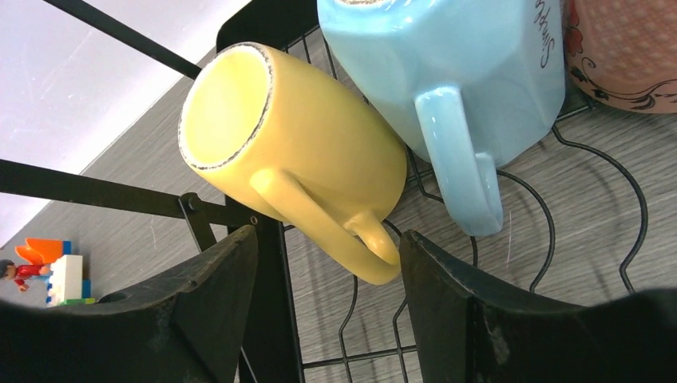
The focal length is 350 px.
Teleop here, how wide is the yellow mug so I can set the jaws? 6.7 cm
Figure out the length of the yellow mug. 11.3 cm
What's the range from the camera to the yellow-green handle? 12.9 cm
Give me the range from the camera to the yellow mug. 12.8 cm
Now find how far the yellow-green handle at x=275, y=185 is from the yellow mug at x=285, y=141. 1.7 cm
